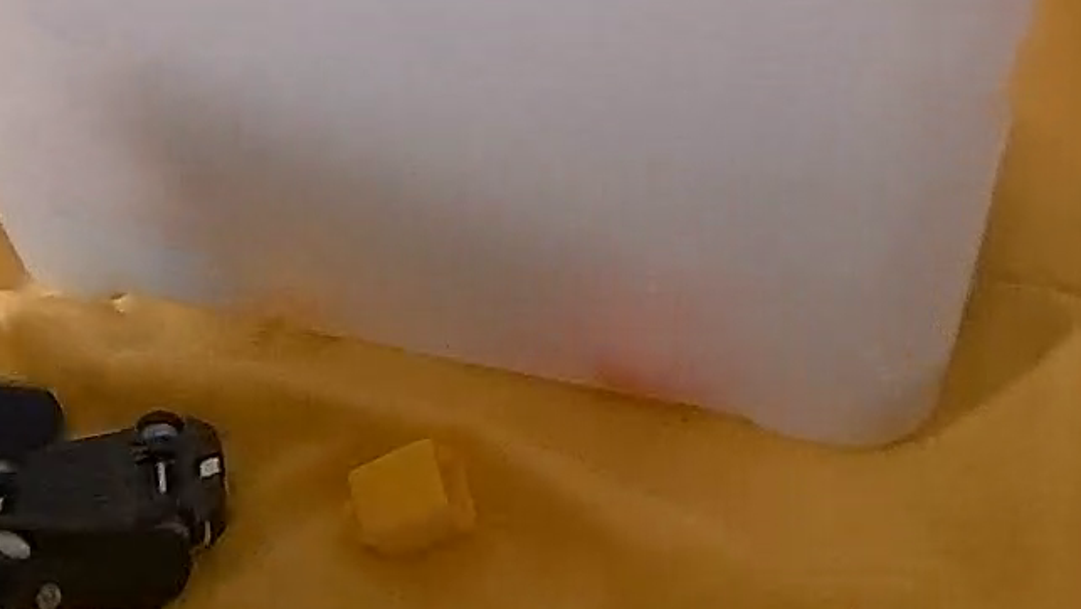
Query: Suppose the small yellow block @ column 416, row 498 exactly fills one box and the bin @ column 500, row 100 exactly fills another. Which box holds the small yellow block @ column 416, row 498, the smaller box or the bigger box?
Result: the smaller box
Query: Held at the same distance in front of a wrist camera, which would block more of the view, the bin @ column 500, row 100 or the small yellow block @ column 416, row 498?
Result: the bin
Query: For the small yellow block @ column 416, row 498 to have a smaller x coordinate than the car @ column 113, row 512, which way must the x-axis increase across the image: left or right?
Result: left
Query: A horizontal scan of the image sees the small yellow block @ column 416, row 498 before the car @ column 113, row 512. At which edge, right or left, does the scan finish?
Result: left
